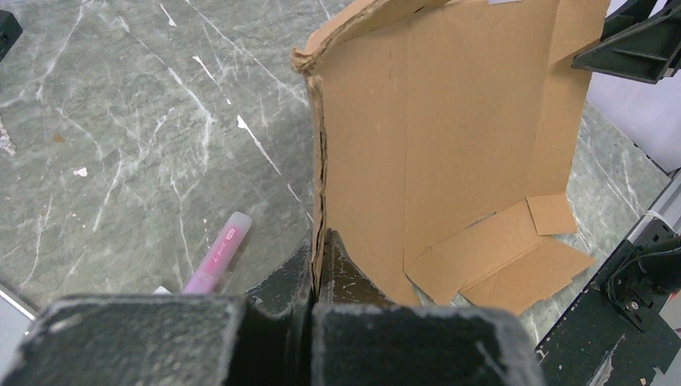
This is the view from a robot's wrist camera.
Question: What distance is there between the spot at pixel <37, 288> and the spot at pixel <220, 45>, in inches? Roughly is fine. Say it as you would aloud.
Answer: Fourteen inches.

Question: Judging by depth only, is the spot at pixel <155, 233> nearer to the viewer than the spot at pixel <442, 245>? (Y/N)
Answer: Y.

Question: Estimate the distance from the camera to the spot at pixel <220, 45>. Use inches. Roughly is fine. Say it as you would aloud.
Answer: Nineteen inches.

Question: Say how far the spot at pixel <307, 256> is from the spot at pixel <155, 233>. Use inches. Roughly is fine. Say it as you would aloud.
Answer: Twelve inches.

